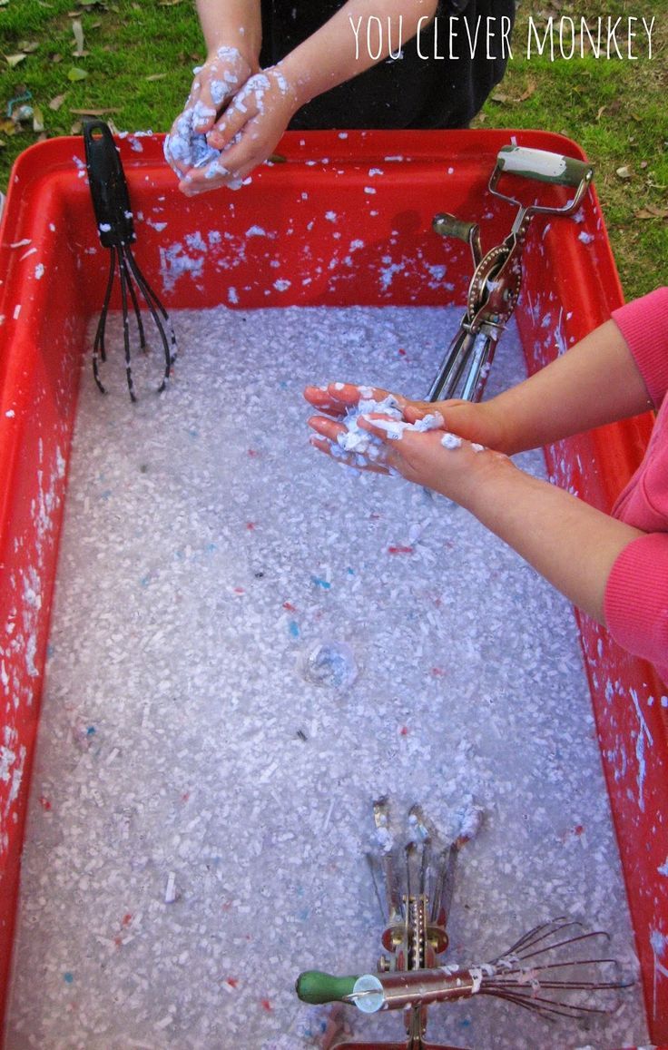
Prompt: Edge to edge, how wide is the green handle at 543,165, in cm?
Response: 2.5 cm.

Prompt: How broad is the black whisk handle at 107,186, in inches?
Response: 1.1 in.

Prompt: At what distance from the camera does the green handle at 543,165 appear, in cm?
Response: 86.8 cm.

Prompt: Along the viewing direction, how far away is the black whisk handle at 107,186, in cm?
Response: 87.7 cm.

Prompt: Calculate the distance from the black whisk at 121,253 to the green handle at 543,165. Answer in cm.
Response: 35.0 cm.

